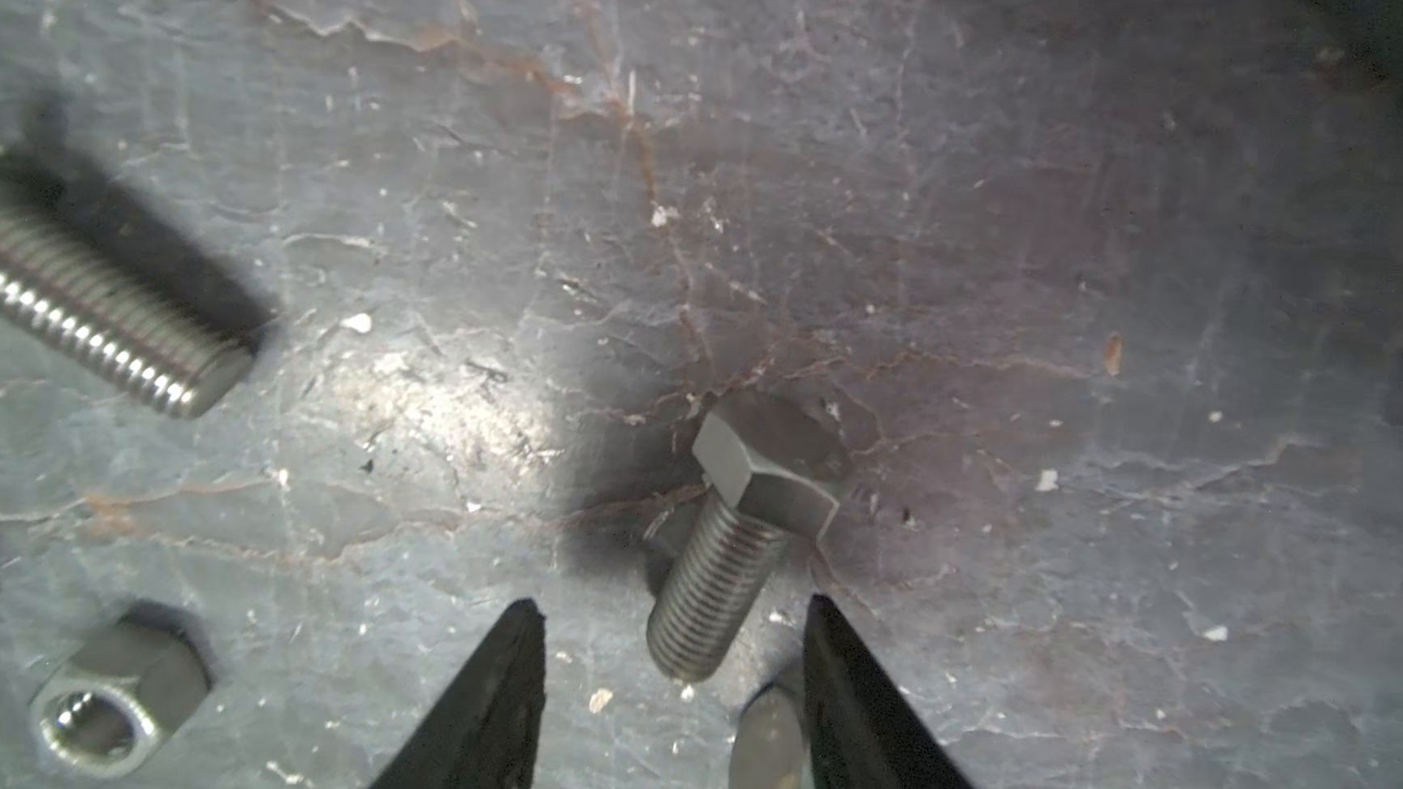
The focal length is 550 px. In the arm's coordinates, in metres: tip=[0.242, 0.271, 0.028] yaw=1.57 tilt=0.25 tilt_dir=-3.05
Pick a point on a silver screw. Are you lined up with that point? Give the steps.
Silver screw: at (738, 534)
Going straight down, the gripper lands at: (668, 619)
Gap right in the picture ≈ 0.011 m
Gap up in the picture ≈ 0.020 m
Picture right, in the arm's axes = (cos(yaw), sin(yaw)) = (cos(1.57), sin(1.57)) = (0.001, 1.000)
Picture up, in the arm's axes = (-sin(yaw), cos(yaw)) = (-1.000, 0.001)
Move = gap right * picture right + gap up * picture up = 0.011 * (0.001, 1.000) + 0.020 * (-1.000, 0.001) = (-0.020, 0.011) m
Target = tip + move = (0.242, 0.271) + (-0.020, 0.011) = (0.222, 0.282) m
Length of the move = sqrt((-0.020)^2 + 0.011^2) = 0.023 m
Lined up (within 0.02 m)? 0.023 >= 0.02, so no
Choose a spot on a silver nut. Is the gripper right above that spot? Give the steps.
Silver nut: at (118, 691)
Going straight down, the gripper lands at: (668, 619)
Gap right in the picture ≈ -0.105 m
Gap up in the picture ≈ -0.017 m
Picture right, in the arm's axes = (cos(yaw), sin(yaw)) = (cos(1.57), sin(1.57)) = (0.001, 1.000)
Picture up, in the arm's axes = (-sin(yaw), cos(yaw)) = (-1.000, 0.001)
Move = gap right * picture right + gap up * picture up = -0.105 * (0.001, 1.000) + (-0.017) * (-1.000, 0.001) = (0.017, -0.105) m
Target = tip + move = (0.242, 0.271) + (0.017, -0.105) = (0.259, 0.166) m
Length of the move = sqrt(0.017^2 + (-0.105)^2) = 0.106 m
Lined up (within 0.02 m)? 0.106 >= 0.02, so no
